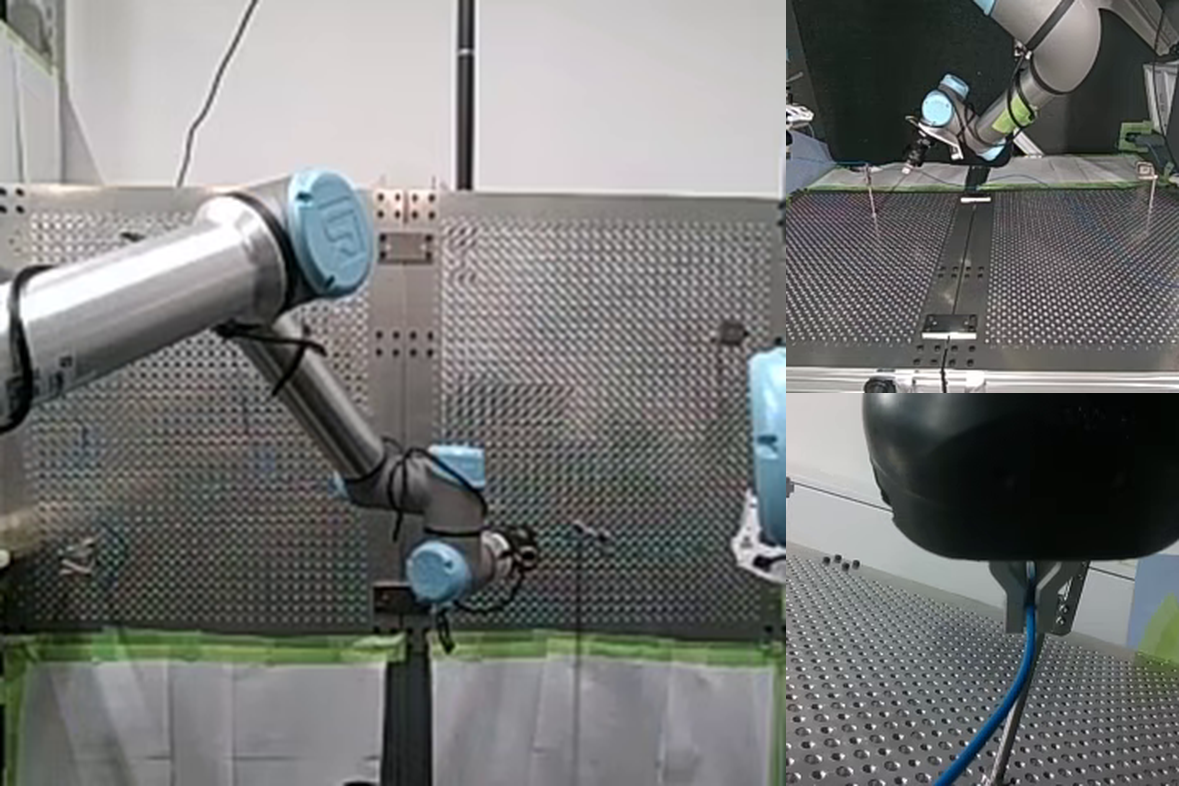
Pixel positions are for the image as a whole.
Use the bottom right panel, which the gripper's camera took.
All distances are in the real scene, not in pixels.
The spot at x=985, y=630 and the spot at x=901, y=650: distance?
About 0.144 metres.
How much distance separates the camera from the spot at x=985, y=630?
It's 0.585 metres away.
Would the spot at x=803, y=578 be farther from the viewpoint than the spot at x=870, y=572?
No.
